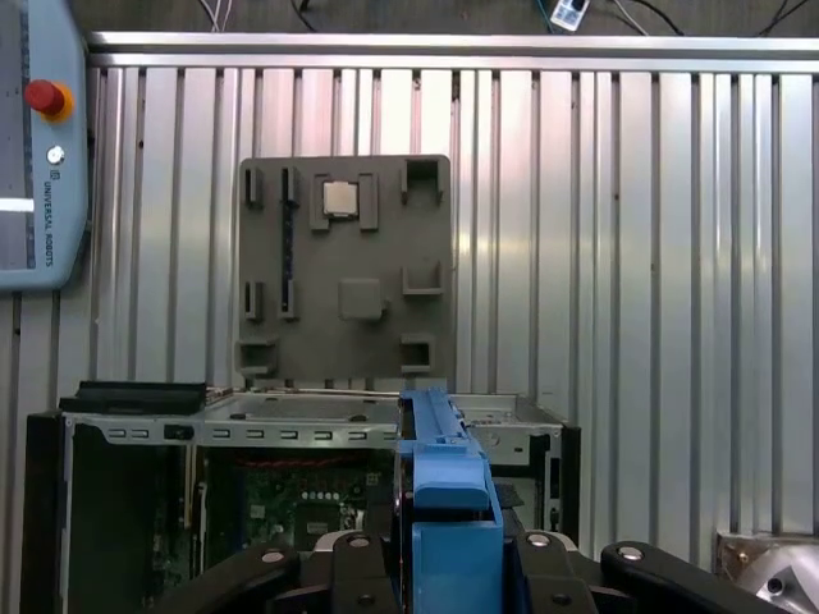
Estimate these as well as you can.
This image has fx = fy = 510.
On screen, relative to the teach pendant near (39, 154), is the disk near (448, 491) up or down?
Down.

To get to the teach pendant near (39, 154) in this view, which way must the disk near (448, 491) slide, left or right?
Left.

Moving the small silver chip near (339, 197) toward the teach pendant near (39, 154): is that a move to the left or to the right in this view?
Left.

